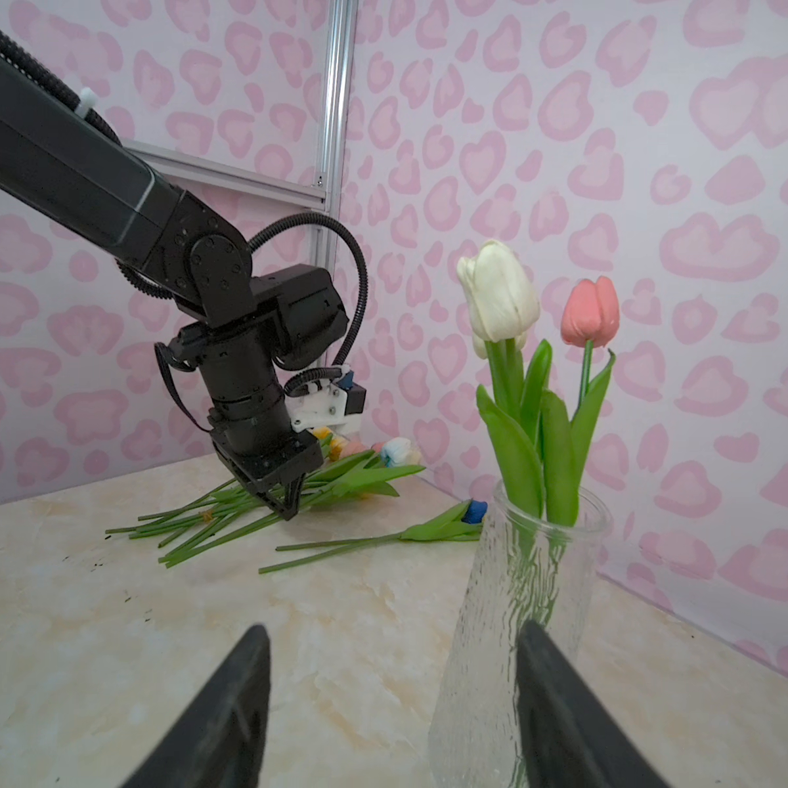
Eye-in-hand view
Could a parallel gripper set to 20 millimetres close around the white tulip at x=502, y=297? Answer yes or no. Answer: no
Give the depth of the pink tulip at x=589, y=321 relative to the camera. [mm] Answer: 284 millimetres
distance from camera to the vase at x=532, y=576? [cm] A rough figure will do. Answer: 24 centimetres
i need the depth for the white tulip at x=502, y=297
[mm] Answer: 208 millimetres
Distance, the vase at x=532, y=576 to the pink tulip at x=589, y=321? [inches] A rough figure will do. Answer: 6 inches
